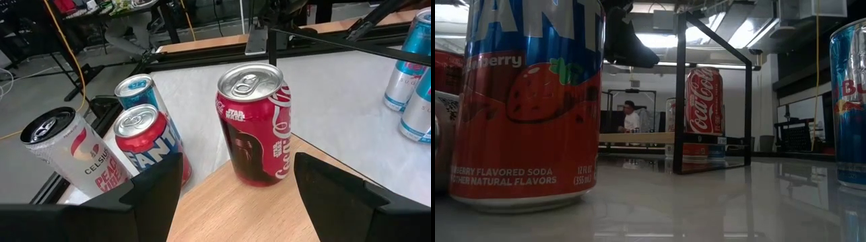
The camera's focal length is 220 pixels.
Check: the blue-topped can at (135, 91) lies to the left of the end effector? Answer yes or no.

Yes.

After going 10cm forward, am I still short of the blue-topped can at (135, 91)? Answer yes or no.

Yes.

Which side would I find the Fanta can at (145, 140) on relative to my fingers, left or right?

Left.

